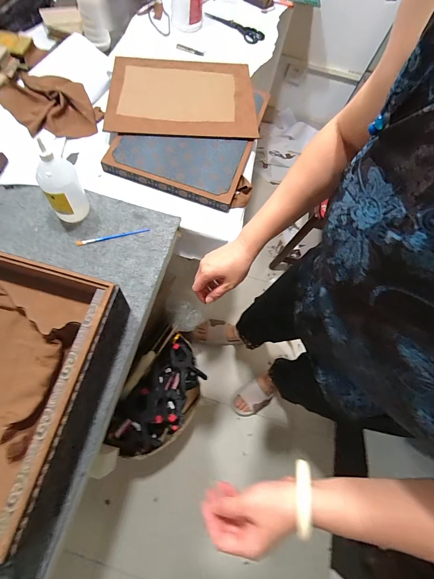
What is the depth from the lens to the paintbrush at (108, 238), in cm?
65.9
